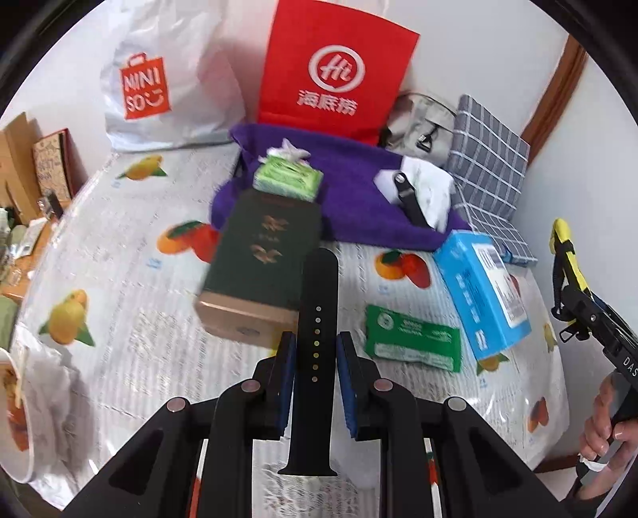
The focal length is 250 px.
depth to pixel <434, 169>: 30.9 centimetres
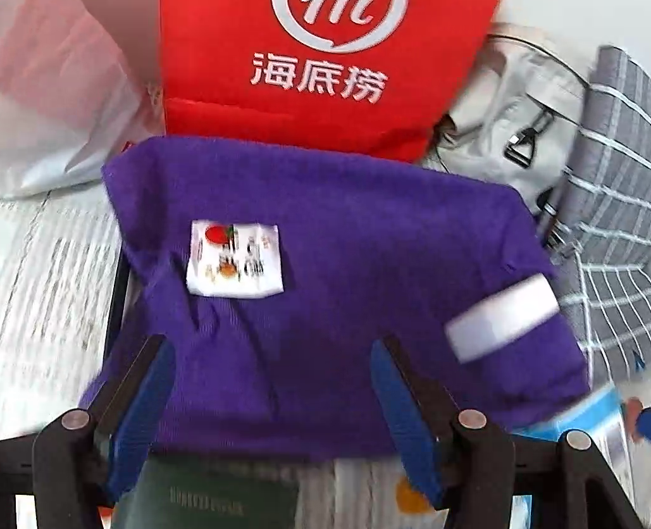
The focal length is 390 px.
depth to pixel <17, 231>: 21.9 centimetres
